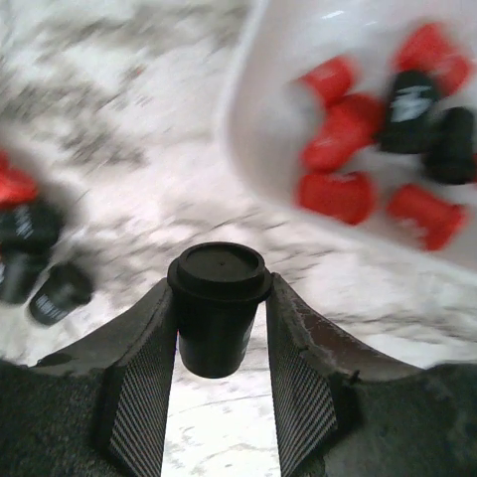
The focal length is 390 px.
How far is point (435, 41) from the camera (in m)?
0.239
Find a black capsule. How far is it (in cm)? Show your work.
Location: (406, 133)
Endpoints: (402, 153), (416, 71)
Apparent span = sqrt((416 - 402)**2 + (153 - 71)**2) = 83 px
True span ~ 4.5 cm
Depth = focal length * true span / apparent span = 390 * 4.5 / 83 = 21.1 cm
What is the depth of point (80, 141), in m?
0.294
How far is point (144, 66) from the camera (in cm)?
28.9
